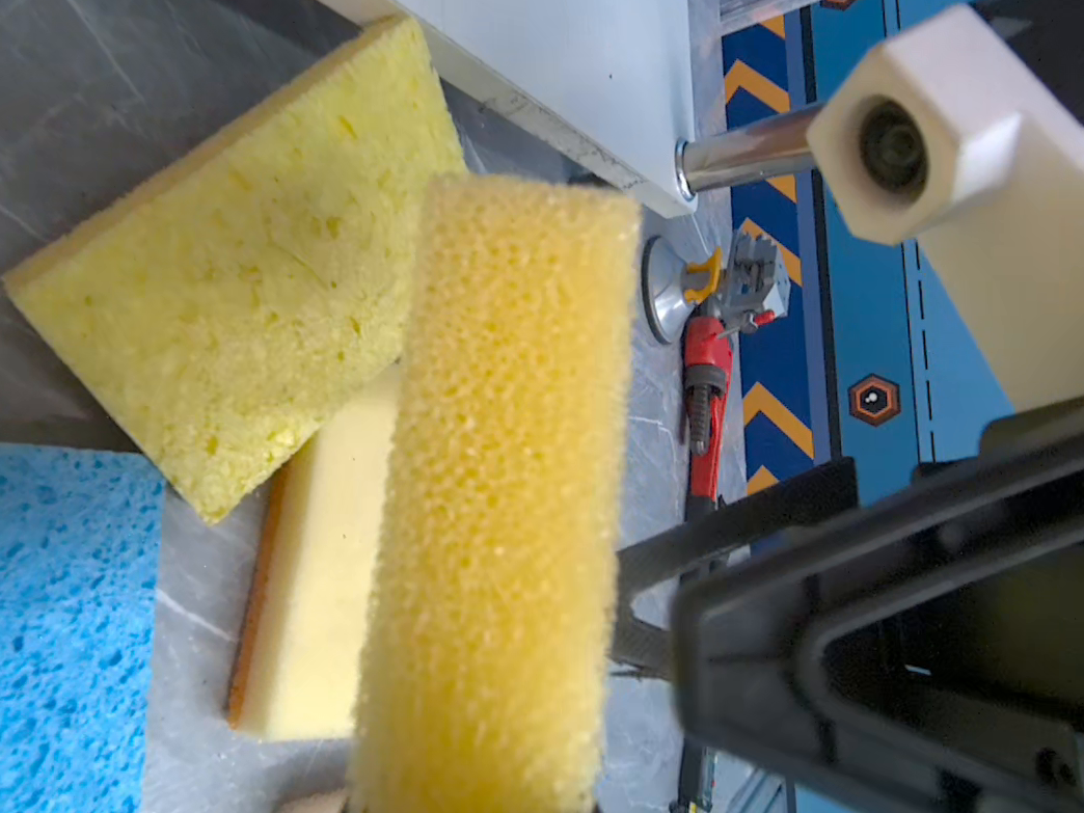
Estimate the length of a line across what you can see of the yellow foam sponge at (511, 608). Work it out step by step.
Real span ≈ 2.6 cm
Edges: (374, 596), (609, 617)
Span in pixels = sqrt((609 - 374)^2 + (617 - 596)^2) = 236 px
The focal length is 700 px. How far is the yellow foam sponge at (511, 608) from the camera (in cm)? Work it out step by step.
Depth = focal length * real span / span in pixels = 700 * 2.6 / 236 = 7.7 cm
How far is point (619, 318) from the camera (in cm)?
8.1
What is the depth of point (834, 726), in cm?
7.5
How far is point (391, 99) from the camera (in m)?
0.191
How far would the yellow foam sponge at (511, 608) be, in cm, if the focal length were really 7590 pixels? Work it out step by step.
Depth = focal length * real span / span in pixels = 7590 * 2.6 / 236 = 83.6 cm
